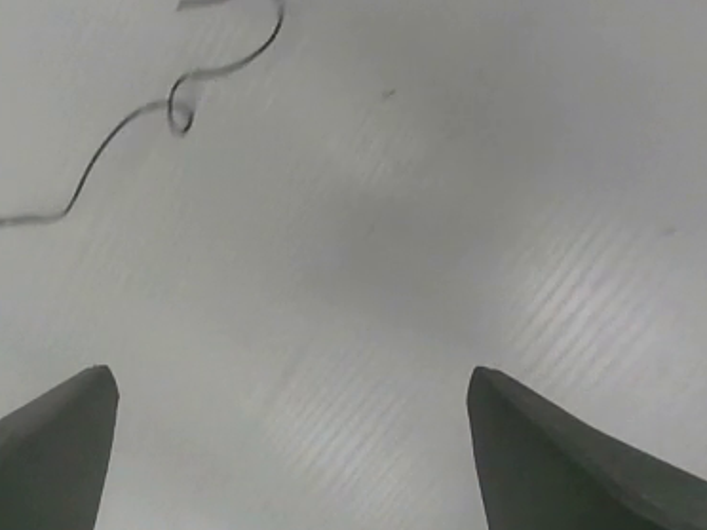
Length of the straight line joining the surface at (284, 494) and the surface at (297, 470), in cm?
Approx. 1.3 centimeters
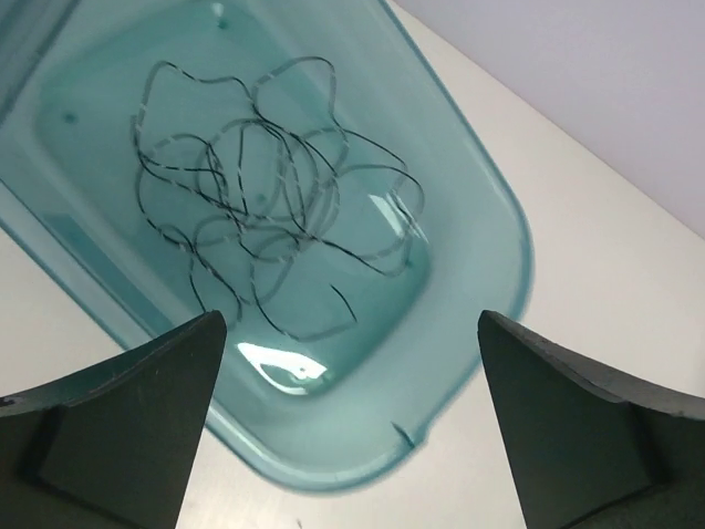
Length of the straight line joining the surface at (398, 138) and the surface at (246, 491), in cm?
Approx. 29.4 centimeters
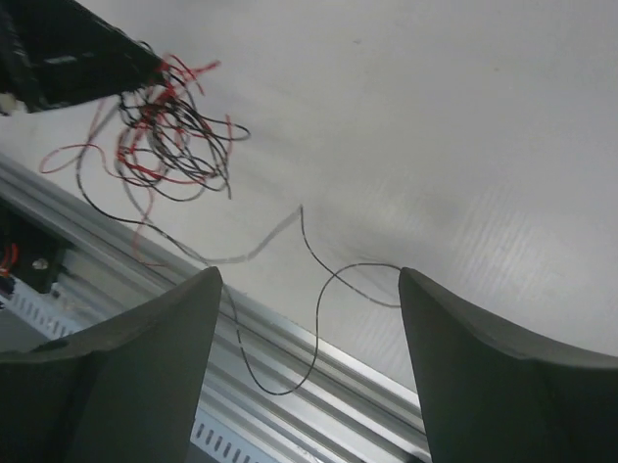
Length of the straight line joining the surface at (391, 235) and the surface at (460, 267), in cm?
Approx. 6.3 centimeters
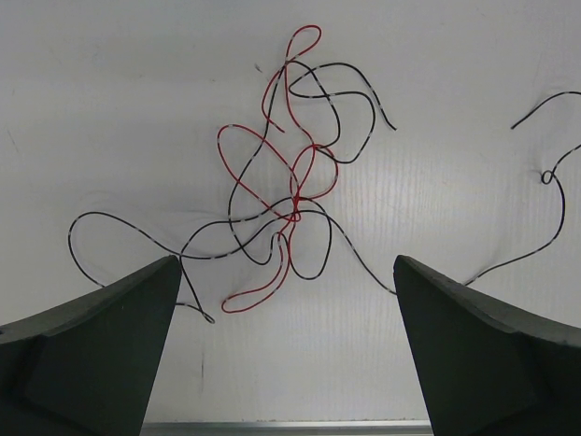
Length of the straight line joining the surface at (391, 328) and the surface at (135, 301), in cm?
Approx. 22.7 centimeters
